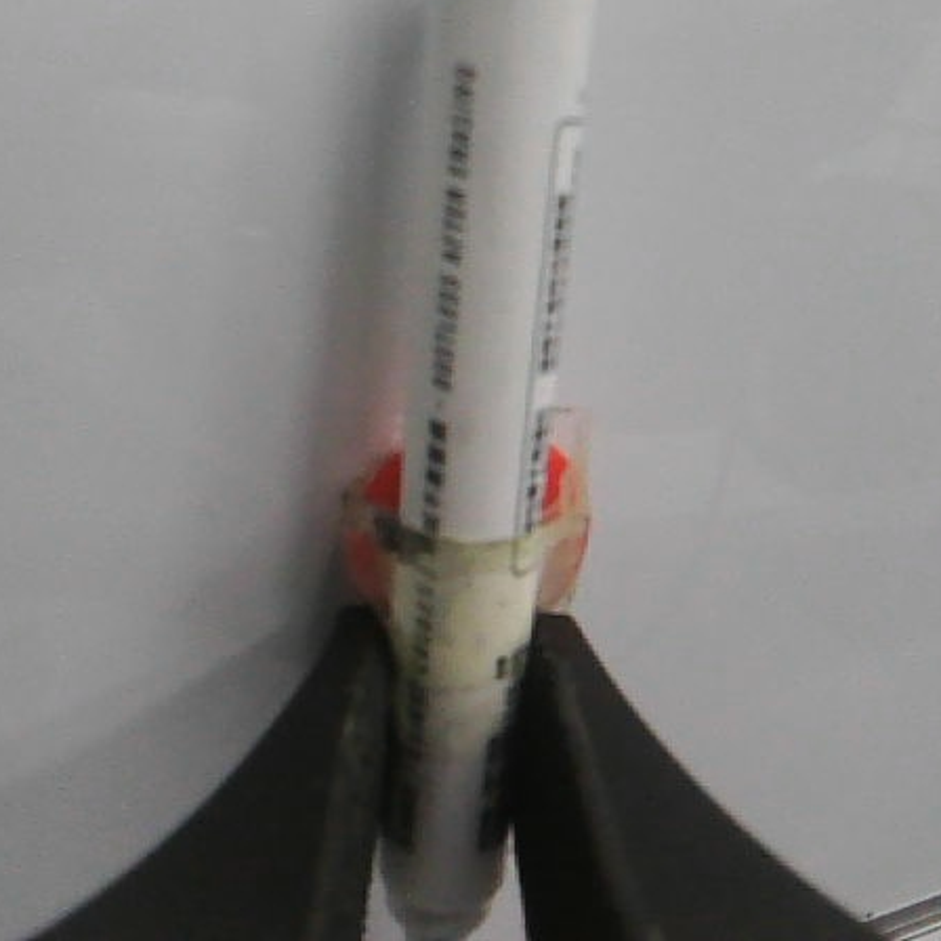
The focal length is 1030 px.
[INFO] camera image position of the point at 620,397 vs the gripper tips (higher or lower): Higher.
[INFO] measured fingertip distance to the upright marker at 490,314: 0.05 meters.
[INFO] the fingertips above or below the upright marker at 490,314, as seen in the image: Below.
